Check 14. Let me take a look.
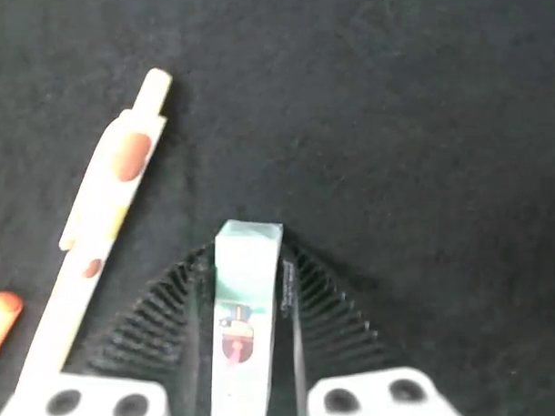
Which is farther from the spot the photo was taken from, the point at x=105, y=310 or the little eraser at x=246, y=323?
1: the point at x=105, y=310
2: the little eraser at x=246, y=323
1
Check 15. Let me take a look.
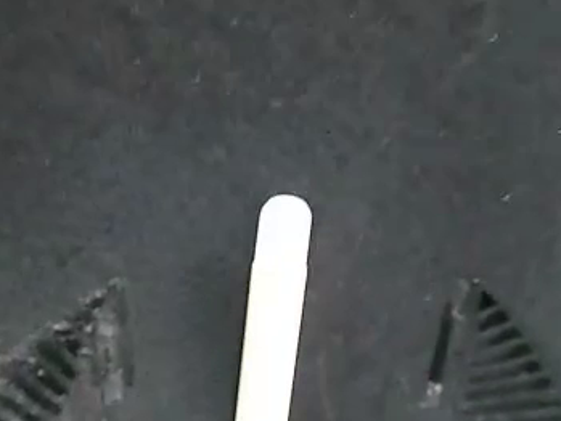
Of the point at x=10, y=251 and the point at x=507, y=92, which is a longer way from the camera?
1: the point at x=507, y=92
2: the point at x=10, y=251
1
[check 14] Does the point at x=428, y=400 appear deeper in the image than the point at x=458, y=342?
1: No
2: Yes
1
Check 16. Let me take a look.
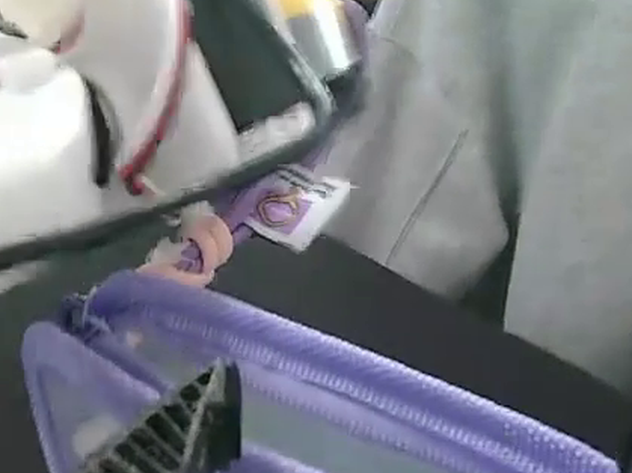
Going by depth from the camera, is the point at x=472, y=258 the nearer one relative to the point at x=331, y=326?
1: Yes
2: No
2
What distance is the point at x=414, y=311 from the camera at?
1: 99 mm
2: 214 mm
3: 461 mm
3
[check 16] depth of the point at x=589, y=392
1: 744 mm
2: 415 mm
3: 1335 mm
2
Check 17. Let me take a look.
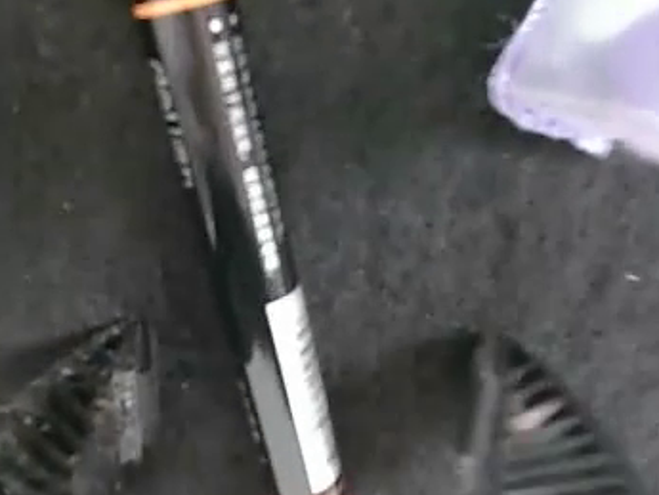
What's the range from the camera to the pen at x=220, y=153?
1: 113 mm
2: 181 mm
1
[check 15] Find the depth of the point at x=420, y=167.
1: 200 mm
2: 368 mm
1
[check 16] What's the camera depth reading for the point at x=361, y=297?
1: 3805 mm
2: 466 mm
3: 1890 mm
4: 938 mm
2
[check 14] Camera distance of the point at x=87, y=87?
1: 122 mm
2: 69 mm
1
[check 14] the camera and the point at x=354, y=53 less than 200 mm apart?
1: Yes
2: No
1
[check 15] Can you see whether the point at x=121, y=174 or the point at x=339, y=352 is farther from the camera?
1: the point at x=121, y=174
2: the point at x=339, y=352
2
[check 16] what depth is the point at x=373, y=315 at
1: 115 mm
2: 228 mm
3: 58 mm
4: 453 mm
4
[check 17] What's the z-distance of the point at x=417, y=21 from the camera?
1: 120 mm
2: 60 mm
1
